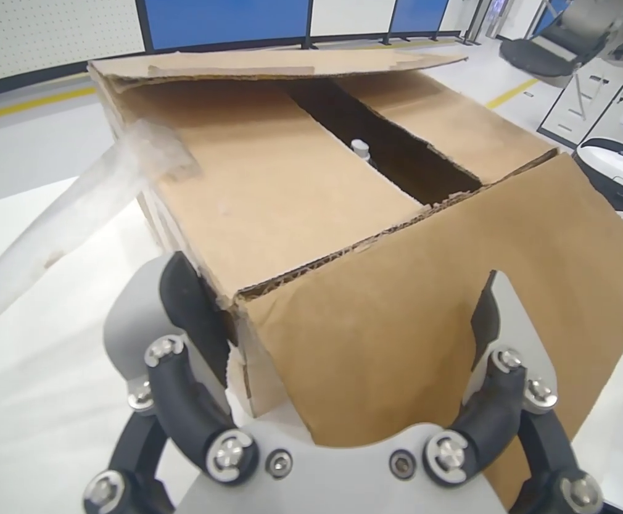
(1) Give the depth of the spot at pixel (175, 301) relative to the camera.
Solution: It's about 9.6 centimeters away.
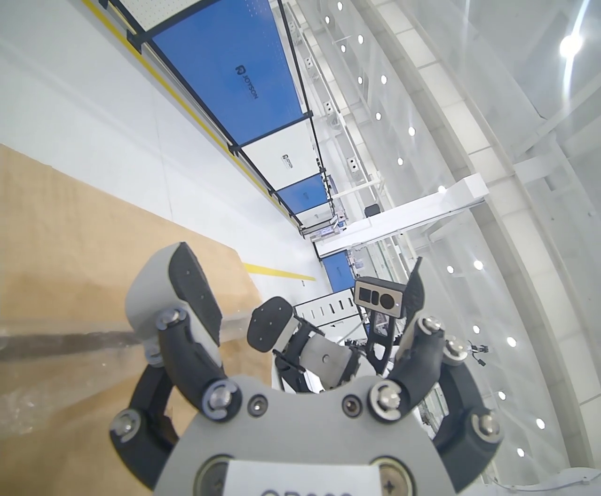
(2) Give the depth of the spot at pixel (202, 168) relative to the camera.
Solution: It's about 201.5 centimeters away.
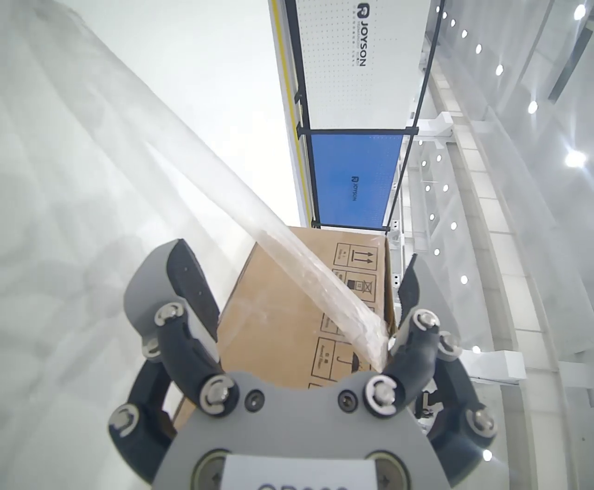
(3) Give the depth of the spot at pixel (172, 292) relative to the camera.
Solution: It's about 8.1 centimeters away.
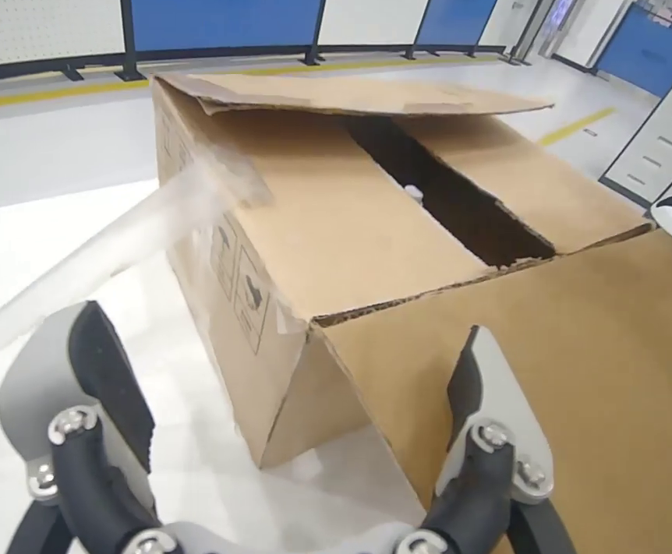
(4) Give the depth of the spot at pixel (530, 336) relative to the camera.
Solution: It's about 17.1 centimeters away.
